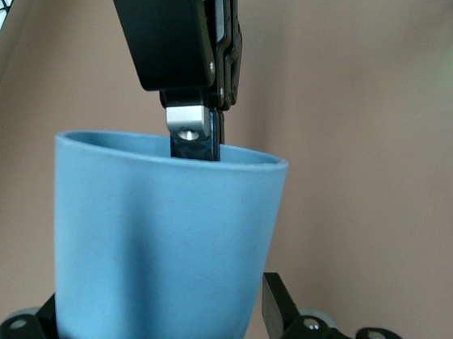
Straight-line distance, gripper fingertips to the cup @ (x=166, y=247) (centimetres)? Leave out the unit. 7.3
